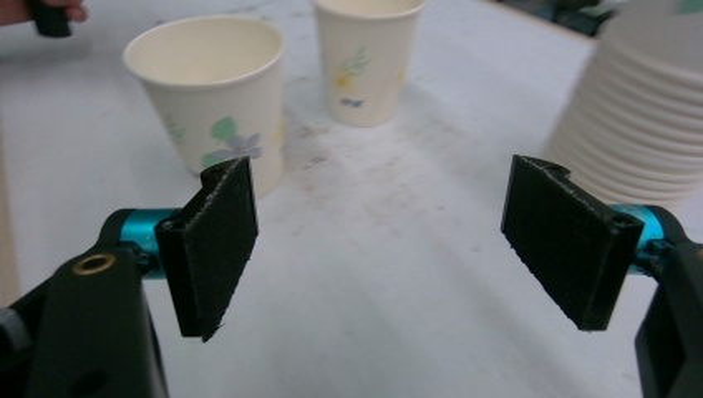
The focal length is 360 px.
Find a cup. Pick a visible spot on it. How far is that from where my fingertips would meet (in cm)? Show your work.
Where the fingertips would meet: at (379, 219), depth ~ 11.2 cm
Cup: at (203, 62), depth ~ 19.1 cm
Ahead = object depth - fingertip depth = 19.1 - 11.2 = 7.9 cm
Right of the fingertips ~ -8.8 cm
Down from the fingertips ~ -7.9 cm
Straight-line distance = sqrt(ahead**2 + right**2 + down**2) = sqrt(7.9**2 + (-8.8)**2 + (-7.9)**2) = 14.2 cm
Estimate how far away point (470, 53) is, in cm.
35.0
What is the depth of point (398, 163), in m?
0.233
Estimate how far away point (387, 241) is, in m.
0.190
